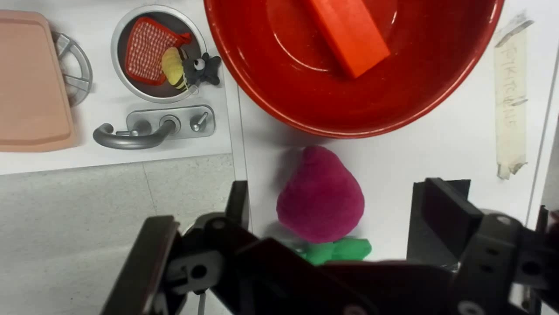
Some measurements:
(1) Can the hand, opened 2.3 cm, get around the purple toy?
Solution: no
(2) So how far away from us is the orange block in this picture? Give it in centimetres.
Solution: 19.9 cm
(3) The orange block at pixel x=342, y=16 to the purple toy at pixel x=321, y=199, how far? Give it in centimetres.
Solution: 11.6 cm
